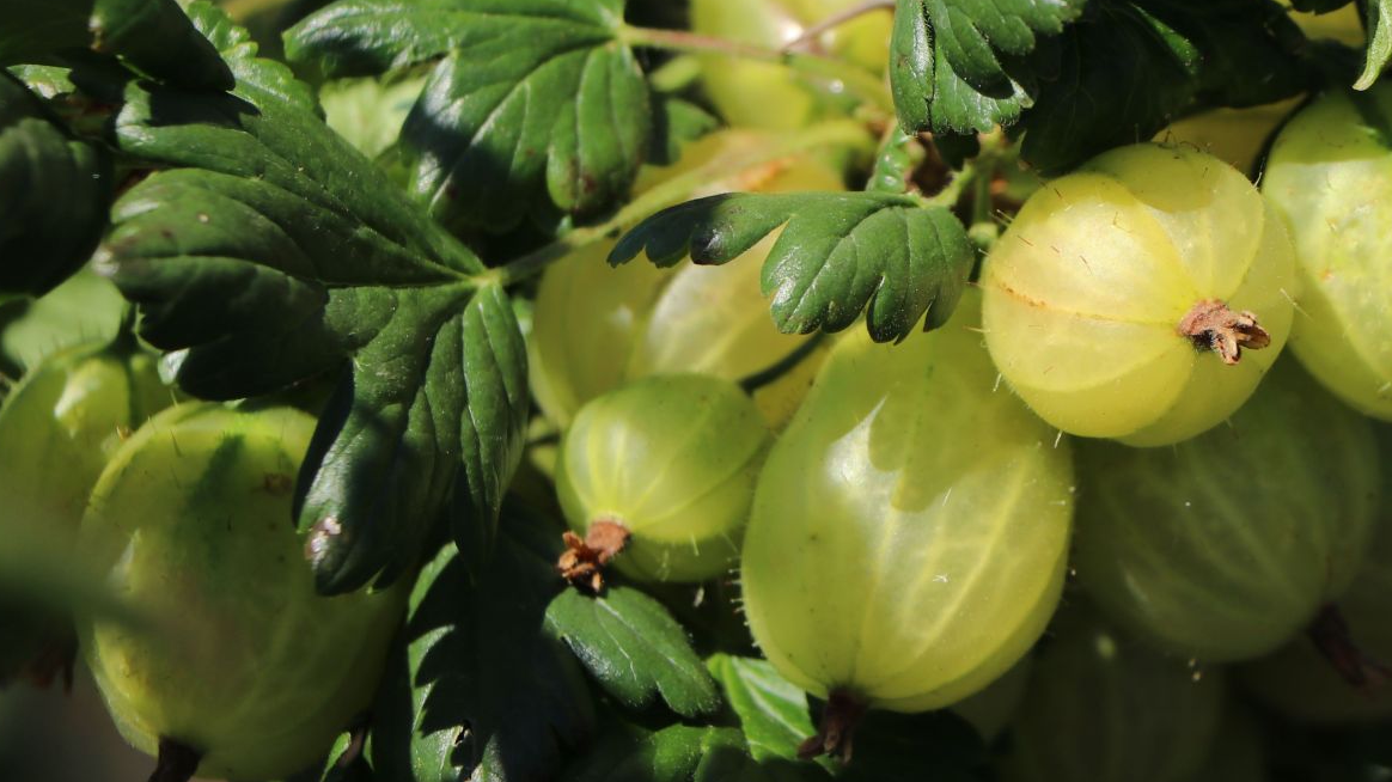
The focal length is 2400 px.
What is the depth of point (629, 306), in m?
0.148
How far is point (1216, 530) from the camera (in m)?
0.140
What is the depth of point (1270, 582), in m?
0.143
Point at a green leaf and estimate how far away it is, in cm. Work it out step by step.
Pixel: (324, 307)
Opposite edges: (145, 85), (489, 544)
Size in pixels = sqrt((489 - 145)**2 + (544 - 85)**2) = 574 px
True size ~ 3.1 cm
Depth = focal length * true size / size in pixels = 2400 * 3.1 / 574 = 13.0 cm
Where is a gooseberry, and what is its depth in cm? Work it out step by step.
Pixel: (909, 525)
Opposite edges: (859, 701), (966, 299)
Size in pixels = sqrt((966 - 859)**2 + (701 - 299)**2) = 416 px
True size ~ 2.3 cm
Depth = focal length * true size / size in pixels = 2400 * 2.3 / 416 = 13.3 cm
